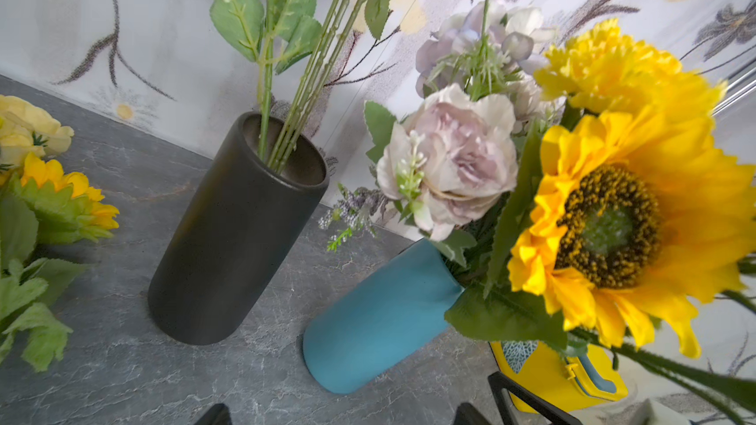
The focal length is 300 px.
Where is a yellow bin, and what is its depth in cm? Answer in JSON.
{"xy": [572, 382], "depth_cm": 51.0}
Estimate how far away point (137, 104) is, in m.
0.410
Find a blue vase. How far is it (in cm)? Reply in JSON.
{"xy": [386, 317], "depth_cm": 27.8}
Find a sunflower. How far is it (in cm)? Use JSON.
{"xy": [639, 235], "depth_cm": 12.2}
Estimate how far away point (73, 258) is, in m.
0.277
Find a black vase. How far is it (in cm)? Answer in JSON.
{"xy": [251, 207], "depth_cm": 19.1}
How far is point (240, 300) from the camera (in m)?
0.259
